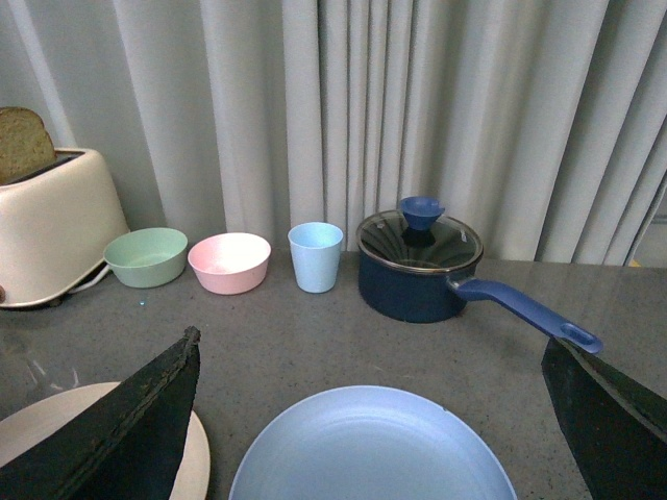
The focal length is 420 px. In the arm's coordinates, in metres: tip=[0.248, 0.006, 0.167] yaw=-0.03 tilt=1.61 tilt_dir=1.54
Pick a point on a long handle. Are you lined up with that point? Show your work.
Long handle: at (471, 289)
Where the gripper would land if lowered vertically: below the image
Gap right in the image ≈ 0.144 m
Gap up in the image ≈ 0.323 m
Image right, in the arm's axes = (cos(yaw), sin(yaw)) = (cos(-0.03), sin(-0.03)) = (1.000, -0.030)
Image up, in the arm's axes = (-sin(yaw), cos(yaw)) = (0.030, 1.000)
Move = gap right × image right + gap up × image up = 0.144 × (1.000, -0.030) + 0.323 × (0.030, 1.000) = (0.154, 0.319) m
New position = tip + move = (0.248, 0.006) + (0.154, 0.319) = (0.402, 0.325) m
Distance to move = √(0.154² + 0.319²) = 0.354 m
Lined up (within 0.02 m)? 0.354 ≥ 0.02, so no
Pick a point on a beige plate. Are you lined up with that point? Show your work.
Beige plate: at (26, 427)
Where the gripper would land if lowered vertically: below the image
Gap right in the image ≈ -0.294 m
Gap up in the image ≈ 0.179 m
Image right, in the arm's axes = (cos(yaw), sin(yaw)) = (cos(-0.03), sin(-0.03)) = (1.000, -0.030)
Image up, in the arm's axes = (-sin(yaw), cos(yaw)) = (0.030, 1.000)
Move = gap right × image right + gap up × image up = -0.294 × (1.000, -0.030) + 0.179 × (0.030, 1.000) = (-0.289, 0.188) m
New position = tip + move = (0.248, 0.006) + (-0.289, 0.188) = (-0.041, 0.194) m
Distance to move = √((-0.289)² + 0.188²) = 0.345 m
Lined up (within 0.02 m)? 0.345 ≥ 0.02, so no
